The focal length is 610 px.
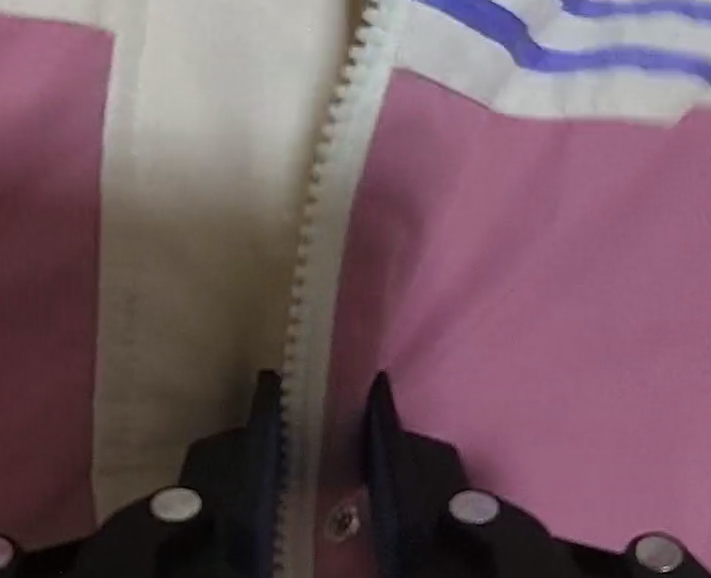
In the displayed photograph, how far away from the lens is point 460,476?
3.53 inches

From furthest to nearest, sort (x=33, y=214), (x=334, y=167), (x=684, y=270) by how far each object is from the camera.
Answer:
(x=684, y=270), (x=334, y=167), (x=33, y=214)

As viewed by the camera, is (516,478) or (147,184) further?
(516,478)

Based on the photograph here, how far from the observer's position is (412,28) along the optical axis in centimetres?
11.5

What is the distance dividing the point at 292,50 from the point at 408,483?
7.9 centimetres

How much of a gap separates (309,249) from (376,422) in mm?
32

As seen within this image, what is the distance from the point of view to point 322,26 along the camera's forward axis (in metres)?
0.11

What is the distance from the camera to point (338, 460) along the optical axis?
112mm

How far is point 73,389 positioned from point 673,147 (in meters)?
0.16

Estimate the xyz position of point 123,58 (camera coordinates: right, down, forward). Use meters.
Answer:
(-0.040, -0.039, 0.094)

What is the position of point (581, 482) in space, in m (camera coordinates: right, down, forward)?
(0.054, 0.047, 0.135)

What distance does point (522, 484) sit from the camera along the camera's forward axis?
12.9cm

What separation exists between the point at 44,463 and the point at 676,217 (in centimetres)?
16.3

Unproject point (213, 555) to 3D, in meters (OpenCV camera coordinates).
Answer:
(-0.018, 0.036, 0.074)

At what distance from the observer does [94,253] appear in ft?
0.30

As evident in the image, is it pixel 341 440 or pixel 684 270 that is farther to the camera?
pixel 684 270

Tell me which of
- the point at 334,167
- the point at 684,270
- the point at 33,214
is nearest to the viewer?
the point at 33,214

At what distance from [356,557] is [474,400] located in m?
0.04

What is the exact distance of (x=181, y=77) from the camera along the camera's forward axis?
9.9 centimetres

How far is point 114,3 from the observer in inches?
3.67

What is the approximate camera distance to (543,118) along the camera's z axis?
0.439 feet

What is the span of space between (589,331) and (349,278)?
6.4 centimetres
